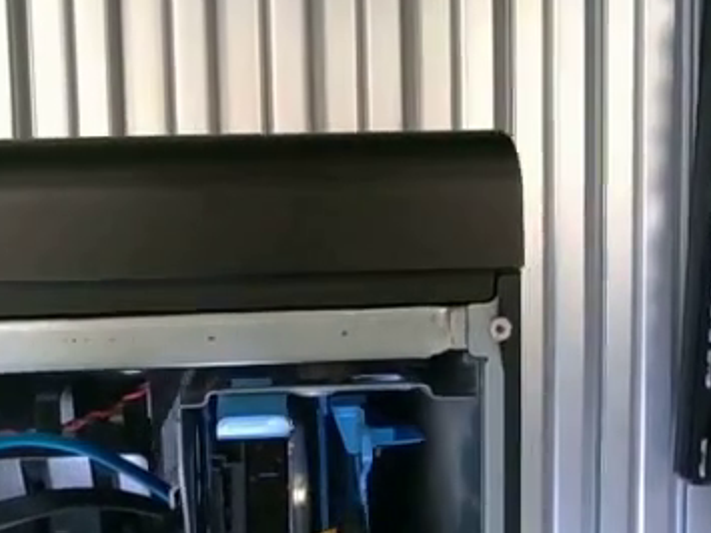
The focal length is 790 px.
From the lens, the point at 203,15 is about 12.9 inches away.
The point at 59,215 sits 6.2 inches from the camera.
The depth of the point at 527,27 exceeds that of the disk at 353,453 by 5.8 inches.
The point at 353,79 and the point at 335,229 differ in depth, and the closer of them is the point at 335,229.
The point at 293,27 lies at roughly 13.1 inches from the camera.
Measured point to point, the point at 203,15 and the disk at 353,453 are 8.2 inches apart.
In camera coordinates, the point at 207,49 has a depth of 12.9 inches.
